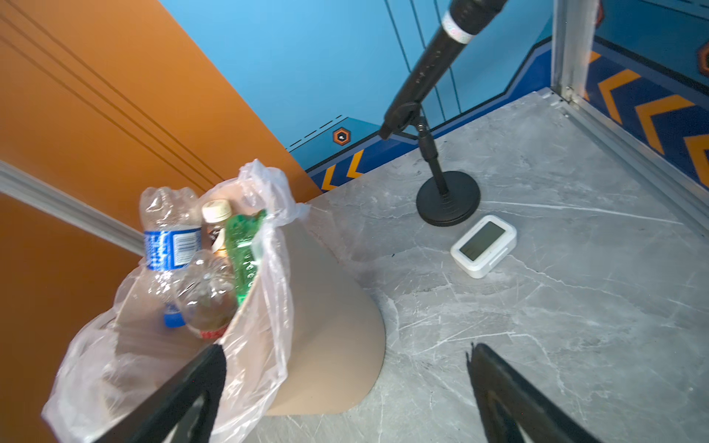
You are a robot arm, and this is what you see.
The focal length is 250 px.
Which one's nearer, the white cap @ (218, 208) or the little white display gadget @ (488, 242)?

The white cap is closer.

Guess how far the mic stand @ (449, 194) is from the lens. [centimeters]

I'd estimate 46.0 cm.

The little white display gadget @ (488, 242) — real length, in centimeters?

That's around 9.2 cm.

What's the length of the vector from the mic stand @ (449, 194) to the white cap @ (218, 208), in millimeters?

About 382 mm apart.

